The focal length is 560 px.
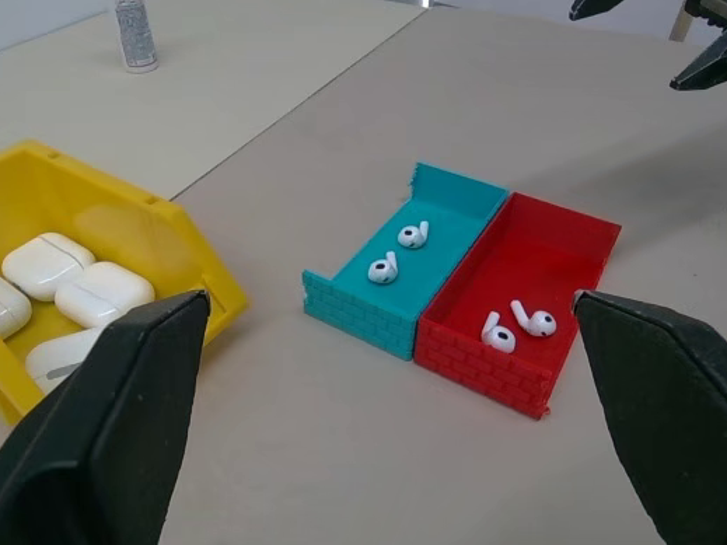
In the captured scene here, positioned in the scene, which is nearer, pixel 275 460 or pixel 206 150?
pixel 275 460

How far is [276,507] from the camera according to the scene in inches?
9.62

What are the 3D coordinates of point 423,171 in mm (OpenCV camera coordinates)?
(45, -75, 415)

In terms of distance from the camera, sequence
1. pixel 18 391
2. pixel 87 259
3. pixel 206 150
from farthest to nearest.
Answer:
pixel 206 150 > pixel 87 259 > pixel 18 391

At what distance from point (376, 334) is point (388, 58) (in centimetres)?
44.1

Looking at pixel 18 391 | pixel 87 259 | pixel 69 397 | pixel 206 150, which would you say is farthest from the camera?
pixel 206 150

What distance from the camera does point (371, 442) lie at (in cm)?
27.1

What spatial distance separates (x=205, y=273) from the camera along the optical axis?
29.2 centimetres

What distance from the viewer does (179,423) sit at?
8.3cm

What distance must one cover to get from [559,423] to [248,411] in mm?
158

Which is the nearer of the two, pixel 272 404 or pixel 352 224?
pixel 272 404

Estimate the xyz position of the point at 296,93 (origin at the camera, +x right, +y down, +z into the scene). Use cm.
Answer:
(-6.9, -18.3, 56.1)

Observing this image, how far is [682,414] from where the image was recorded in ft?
0.240

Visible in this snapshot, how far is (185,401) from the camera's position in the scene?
0.086 metres

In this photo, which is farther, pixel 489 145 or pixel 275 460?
pixel 489 145

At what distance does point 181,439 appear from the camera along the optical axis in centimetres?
8.4

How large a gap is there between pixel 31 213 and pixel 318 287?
0.660ft

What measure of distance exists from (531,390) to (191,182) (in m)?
0.303

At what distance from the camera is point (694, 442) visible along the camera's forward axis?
0.232 ft

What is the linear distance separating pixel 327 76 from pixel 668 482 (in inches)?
22.79

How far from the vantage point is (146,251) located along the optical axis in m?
0.313

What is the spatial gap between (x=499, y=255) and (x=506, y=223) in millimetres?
26

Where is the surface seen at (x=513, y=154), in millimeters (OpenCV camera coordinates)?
(128, -101, 477)
